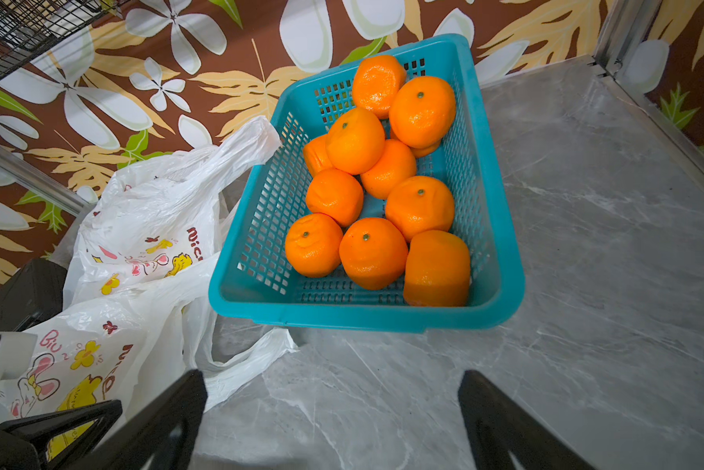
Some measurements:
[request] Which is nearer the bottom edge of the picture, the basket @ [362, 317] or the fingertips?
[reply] The fingertips.
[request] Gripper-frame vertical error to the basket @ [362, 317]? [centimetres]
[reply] 4.9 centimeters down.
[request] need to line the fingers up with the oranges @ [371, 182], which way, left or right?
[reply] Right.
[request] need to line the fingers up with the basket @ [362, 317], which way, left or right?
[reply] Right.
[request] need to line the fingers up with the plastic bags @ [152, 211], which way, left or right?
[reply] Left.
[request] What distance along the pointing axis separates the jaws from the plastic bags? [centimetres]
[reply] 27.8 centimeters.
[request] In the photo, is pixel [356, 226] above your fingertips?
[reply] Yes.
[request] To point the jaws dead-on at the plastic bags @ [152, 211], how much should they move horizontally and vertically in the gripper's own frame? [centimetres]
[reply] 25.2 centimeters left, then 4.9 centimeters down.
